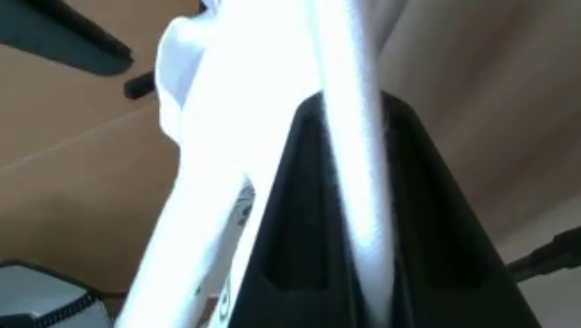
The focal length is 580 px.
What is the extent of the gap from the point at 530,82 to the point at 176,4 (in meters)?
0.912

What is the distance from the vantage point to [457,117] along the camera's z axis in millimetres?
967

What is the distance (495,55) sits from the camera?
0.803 metres

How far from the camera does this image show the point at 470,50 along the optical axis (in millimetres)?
846

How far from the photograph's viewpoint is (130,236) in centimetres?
119.8

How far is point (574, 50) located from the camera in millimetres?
667

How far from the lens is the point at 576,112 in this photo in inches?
28.39

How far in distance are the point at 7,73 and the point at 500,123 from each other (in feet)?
3.397

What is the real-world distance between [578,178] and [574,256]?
0.315 metres

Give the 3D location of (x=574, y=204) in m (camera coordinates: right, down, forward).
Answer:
(0.412, 0.059, 0.816)

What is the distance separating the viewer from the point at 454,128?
3.273 feet

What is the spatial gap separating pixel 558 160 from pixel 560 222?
11.8 cm

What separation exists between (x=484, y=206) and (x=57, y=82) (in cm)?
94.3

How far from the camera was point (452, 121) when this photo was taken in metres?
0.985

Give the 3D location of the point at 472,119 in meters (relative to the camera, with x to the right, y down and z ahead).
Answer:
(0.300, -0.074, 0.933)

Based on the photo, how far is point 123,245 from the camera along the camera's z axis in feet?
3.904

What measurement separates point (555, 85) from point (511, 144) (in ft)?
0.537

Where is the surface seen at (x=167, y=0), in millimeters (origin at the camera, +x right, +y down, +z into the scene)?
(-297, -396, 1378)
